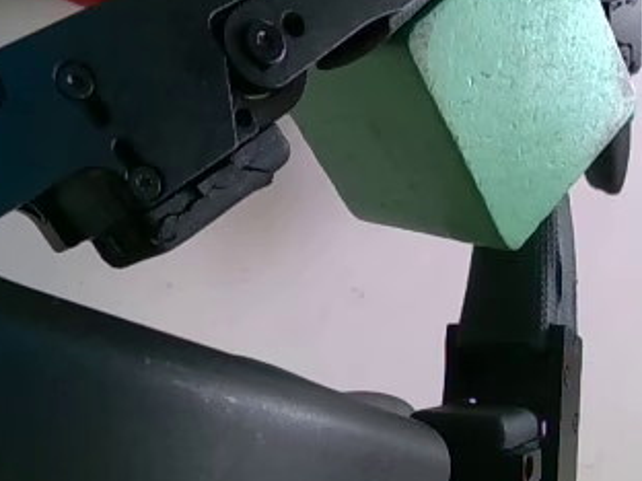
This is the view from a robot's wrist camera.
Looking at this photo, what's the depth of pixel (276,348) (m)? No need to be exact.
About 0.37 m.

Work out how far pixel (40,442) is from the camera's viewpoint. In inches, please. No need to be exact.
About 2 in.

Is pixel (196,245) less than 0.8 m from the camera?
Yes.

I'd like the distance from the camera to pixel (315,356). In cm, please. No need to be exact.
About 39 cm.

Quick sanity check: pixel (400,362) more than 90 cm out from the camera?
No.

